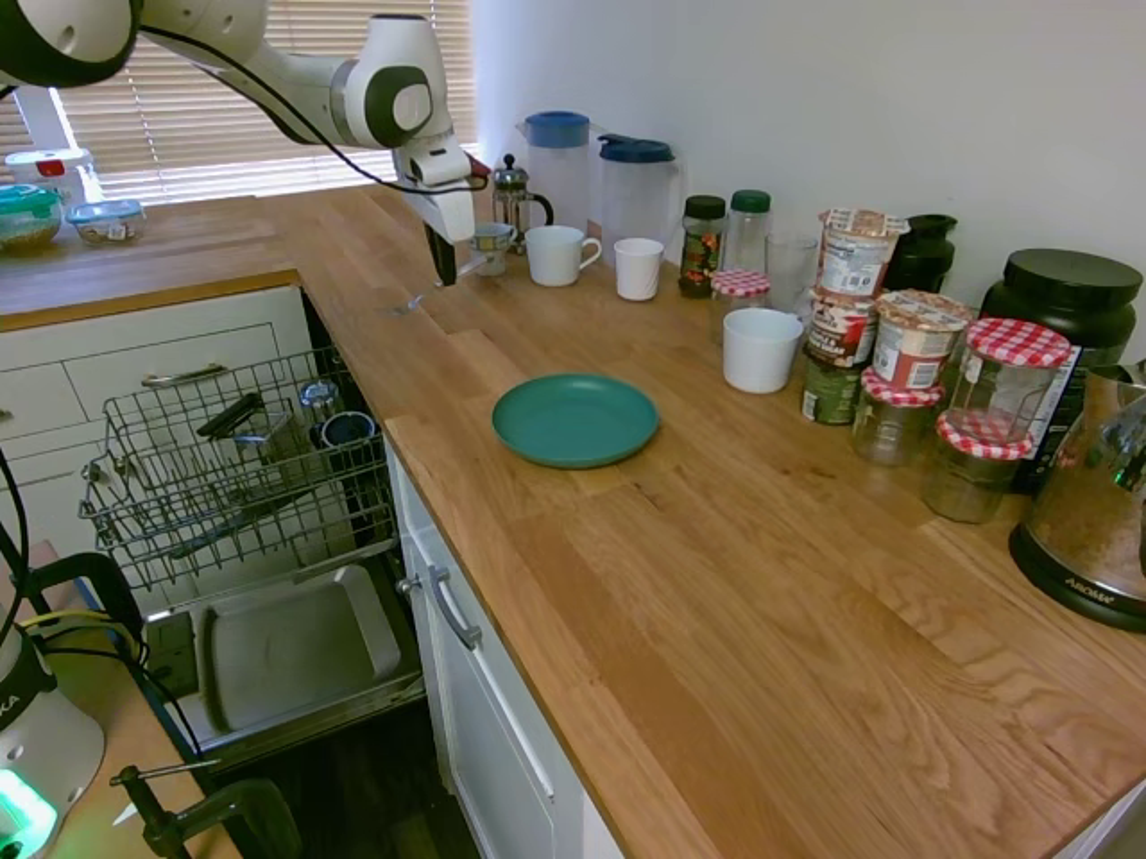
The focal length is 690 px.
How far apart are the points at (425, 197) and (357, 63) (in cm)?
19.4
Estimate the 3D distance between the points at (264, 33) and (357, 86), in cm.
15.6
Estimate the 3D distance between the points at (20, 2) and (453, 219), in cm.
51.8
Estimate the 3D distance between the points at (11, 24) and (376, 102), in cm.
39.5
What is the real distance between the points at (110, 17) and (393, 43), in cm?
40.3
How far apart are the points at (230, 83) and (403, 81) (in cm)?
17.8
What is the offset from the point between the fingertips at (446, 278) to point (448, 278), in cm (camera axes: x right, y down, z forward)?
0.5, 0.2, -1.1
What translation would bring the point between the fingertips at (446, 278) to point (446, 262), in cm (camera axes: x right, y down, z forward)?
0.6, -1.6, -3.3
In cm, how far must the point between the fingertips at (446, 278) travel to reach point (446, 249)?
5.7
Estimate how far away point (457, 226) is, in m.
0.894
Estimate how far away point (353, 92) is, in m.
0.757
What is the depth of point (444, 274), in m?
1.022
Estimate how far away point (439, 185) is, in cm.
87.4
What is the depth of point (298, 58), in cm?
79.1
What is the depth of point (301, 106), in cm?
78.9
